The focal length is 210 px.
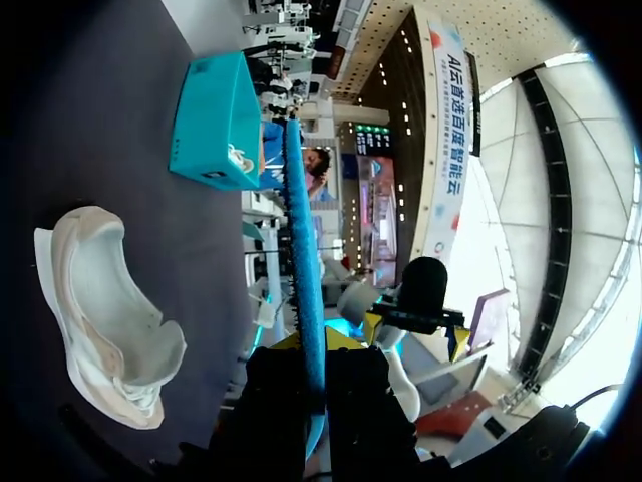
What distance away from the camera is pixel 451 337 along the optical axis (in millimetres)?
189

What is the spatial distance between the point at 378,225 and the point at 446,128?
13.437 ft

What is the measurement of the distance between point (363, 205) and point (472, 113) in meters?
5.16

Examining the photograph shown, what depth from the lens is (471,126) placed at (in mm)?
4729

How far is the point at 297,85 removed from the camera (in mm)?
4830

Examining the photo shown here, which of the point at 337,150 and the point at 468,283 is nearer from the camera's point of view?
the point at 468,283

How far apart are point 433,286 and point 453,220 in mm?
7087

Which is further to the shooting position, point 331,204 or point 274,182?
point 331,204

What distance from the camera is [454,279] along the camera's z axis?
5.77 meters

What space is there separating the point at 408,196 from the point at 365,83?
475.6cm

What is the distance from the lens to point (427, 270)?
0.27 m

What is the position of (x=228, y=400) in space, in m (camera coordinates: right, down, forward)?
(-0.875, 1.485, 1.512)

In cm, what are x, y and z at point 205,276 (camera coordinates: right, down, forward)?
(-31.8, 8.5, 53.0)

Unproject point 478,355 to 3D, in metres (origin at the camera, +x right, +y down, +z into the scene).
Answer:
(1.923, 1.319, 1.749)

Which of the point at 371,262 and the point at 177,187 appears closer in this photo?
the point at 177,187

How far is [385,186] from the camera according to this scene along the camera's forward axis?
6.88 meters

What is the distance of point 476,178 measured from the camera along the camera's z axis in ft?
17.17

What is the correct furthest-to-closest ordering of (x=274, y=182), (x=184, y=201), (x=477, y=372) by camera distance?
(x=477, y=372), (x=274, y=182), (x=184, y=201)

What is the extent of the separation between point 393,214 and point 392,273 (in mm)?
2070

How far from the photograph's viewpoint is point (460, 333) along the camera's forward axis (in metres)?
0.17

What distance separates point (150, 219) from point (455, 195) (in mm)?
7332

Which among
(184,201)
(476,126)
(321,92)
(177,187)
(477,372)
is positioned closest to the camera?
(177,187)

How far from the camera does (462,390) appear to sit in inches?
77.81
